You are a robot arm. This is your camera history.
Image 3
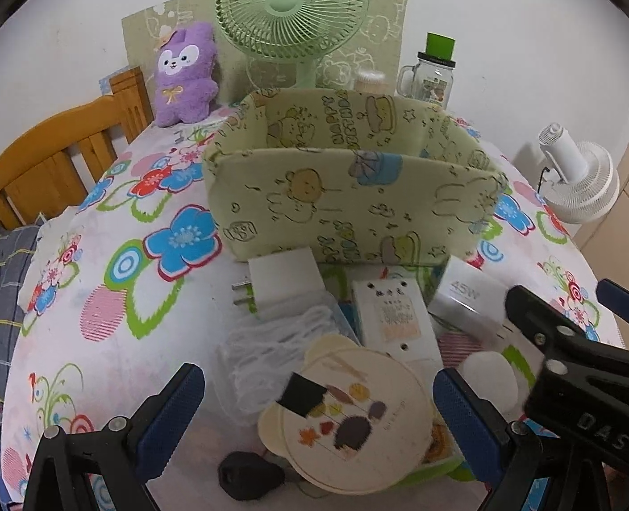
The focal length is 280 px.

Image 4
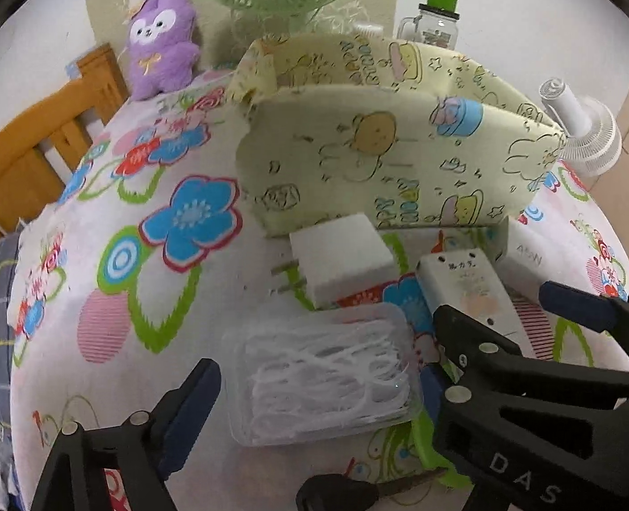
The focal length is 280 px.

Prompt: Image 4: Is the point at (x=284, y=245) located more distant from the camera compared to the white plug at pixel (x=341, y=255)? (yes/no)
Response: yes

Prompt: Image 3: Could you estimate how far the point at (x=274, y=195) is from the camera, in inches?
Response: Close to 6.3 inches.

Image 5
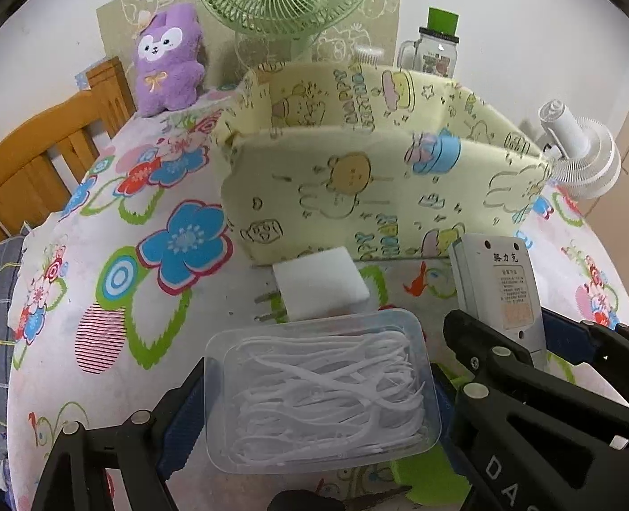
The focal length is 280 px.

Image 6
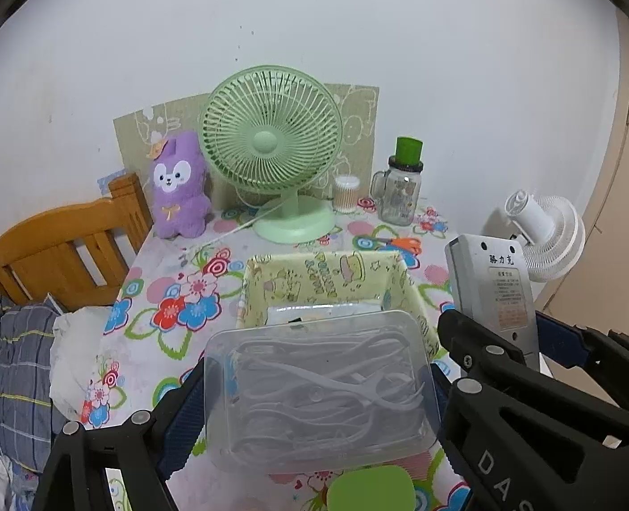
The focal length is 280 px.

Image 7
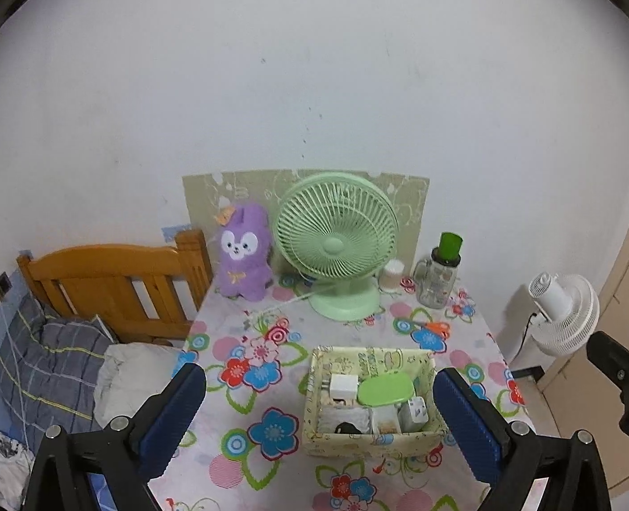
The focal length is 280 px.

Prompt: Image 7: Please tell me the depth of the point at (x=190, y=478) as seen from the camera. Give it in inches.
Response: Looks like 11.1 inches.

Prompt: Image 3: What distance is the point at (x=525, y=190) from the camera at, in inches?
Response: 12.9 inches or so.

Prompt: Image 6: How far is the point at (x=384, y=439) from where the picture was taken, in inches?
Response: Its depth is about 3.2 inches.

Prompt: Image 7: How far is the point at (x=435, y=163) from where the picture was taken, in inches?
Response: Depth: 23.1 inches.

